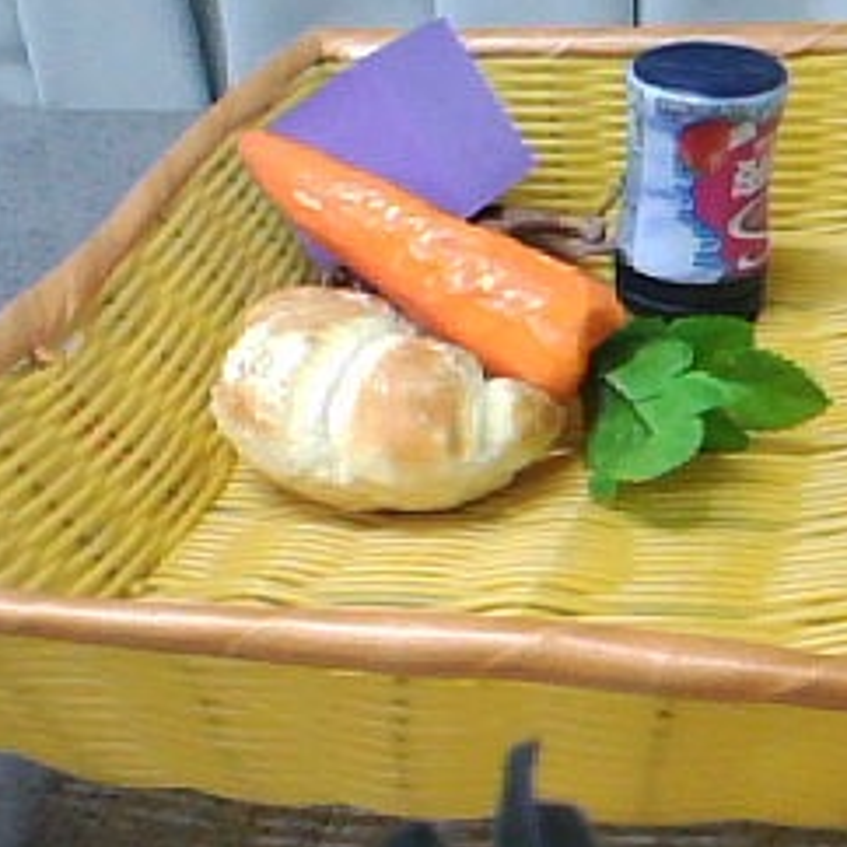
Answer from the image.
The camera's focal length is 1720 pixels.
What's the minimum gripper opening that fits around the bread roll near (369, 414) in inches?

It measures about 1.9 inches.

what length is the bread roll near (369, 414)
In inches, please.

It's about 3.0 inches long.

